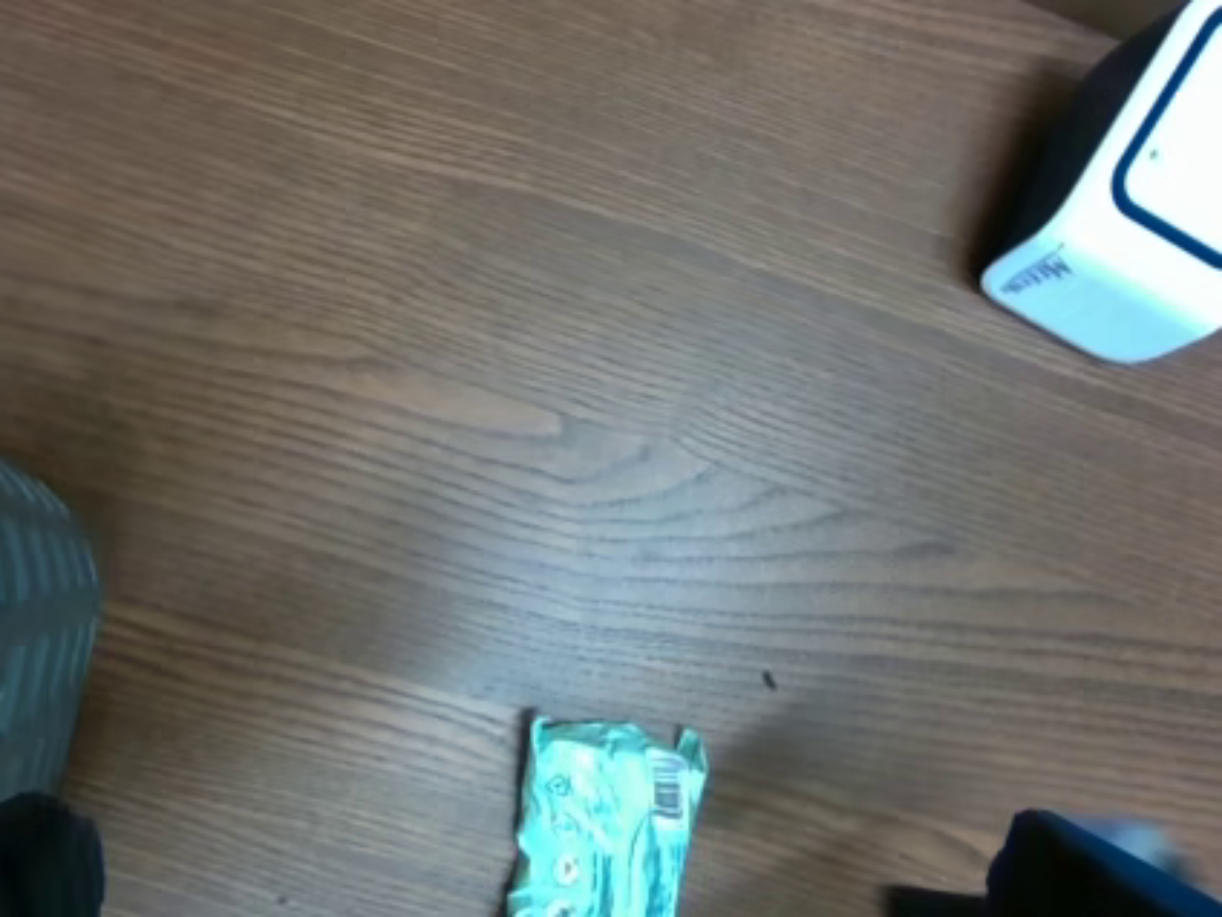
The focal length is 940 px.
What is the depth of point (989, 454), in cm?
42.7
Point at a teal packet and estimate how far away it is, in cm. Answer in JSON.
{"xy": [609, 782], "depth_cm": 37.1}
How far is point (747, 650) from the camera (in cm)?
40.6
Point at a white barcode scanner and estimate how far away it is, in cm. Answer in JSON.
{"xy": [1217, 113], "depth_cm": 35.6}
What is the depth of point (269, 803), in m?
0.374
